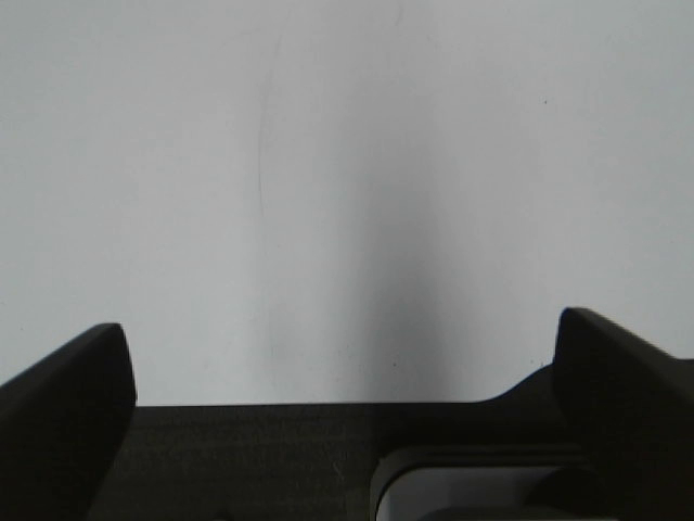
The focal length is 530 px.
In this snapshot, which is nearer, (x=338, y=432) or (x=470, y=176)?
(x=470, y=176)

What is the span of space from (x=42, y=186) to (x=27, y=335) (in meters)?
0.091

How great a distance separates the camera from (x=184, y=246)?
1.091 ft

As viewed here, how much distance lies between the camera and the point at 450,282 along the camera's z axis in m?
0.336

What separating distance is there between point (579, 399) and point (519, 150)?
259 mm

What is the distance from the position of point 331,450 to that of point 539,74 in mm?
639

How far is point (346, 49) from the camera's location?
1.143ft

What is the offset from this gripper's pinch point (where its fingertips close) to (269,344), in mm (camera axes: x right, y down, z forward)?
(-46, 34, 207)

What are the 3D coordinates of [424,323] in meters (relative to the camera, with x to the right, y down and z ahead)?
(0.049, 0.054, 0.333)

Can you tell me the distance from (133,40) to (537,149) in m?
0.267

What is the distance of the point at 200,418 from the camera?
800 millimetres

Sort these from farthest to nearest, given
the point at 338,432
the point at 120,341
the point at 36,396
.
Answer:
the point at 338,432 > the point at 120,341 > the point at 36,396

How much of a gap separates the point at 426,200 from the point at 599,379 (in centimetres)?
24.2

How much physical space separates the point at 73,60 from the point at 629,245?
371mm

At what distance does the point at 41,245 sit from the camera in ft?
1.081

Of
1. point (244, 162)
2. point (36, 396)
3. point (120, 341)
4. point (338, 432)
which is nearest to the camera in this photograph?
point (36, 396)

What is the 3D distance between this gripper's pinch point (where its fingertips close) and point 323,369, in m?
0.213

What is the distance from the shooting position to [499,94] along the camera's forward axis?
1.146 feet

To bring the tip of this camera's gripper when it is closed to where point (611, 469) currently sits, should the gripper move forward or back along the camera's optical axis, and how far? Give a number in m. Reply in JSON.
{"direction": "back", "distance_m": 0.018}

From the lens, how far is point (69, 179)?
334 mm

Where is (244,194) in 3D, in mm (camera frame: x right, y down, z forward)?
(-63, -27, 337)

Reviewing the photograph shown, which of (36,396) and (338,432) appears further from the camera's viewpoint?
(338,432)

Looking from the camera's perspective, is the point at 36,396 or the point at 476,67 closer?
the point at 36,396

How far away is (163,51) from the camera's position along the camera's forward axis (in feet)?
1.128

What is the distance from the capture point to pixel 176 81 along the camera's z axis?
0.342m

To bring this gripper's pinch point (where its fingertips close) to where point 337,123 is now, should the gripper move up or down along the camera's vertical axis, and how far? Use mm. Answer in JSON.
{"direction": "up", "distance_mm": 105}

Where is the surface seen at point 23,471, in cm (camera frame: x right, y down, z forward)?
(-4.9, 3.6, 8.3)
